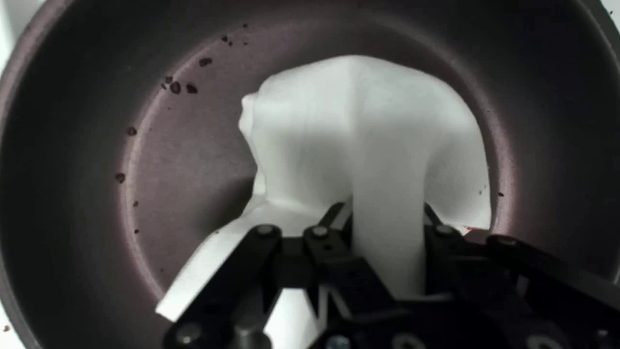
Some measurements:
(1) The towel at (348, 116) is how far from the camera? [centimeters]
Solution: 17.6
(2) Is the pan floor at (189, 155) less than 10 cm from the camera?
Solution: No
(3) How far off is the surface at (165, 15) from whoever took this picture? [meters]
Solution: 0.186
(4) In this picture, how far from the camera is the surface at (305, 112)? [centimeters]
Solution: 18.5
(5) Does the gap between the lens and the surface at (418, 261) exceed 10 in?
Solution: No
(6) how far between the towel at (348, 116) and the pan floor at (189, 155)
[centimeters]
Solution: 10.1
